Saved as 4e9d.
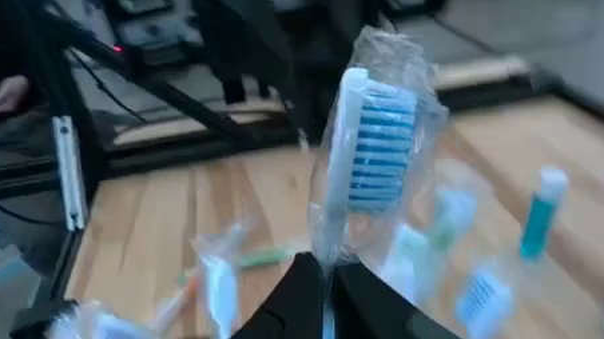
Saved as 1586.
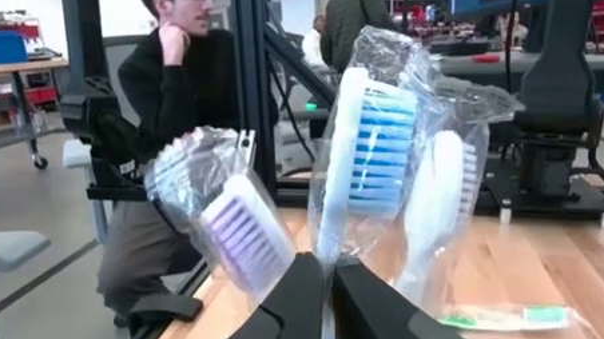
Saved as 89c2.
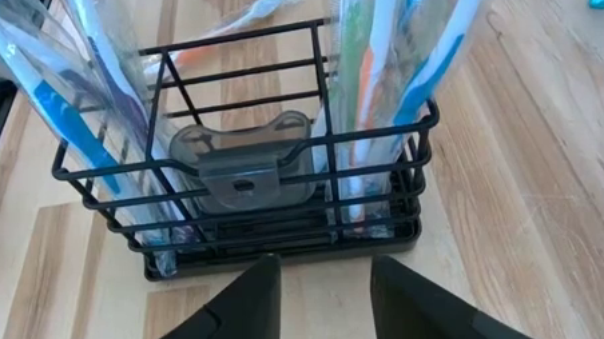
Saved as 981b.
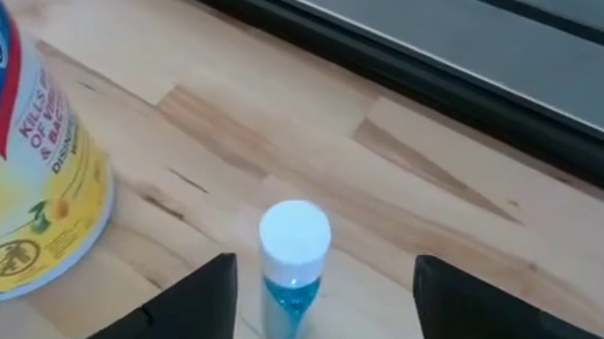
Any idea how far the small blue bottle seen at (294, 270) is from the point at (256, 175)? 124 mm
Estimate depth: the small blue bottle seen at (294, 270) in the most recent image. 132 mm
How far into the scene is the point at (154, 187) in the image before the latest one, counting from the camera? 189 mm
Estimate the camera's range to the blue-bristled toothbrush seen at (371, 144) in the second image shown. 96 mm
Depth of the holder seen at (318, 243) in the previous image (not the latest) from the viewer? 236 mm
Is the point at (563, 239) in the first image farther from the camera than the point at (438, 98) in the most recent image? yes
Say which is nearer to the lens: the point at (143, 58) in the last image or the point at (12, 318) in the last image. the point at (12, 318) in the last image
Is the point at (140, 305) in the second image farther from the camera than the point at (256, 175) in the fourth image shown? yes
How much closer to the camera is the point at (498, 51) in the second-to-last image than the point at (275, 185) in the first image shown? 257 mm
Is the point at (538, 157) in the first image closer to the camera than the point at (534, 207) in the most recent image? no
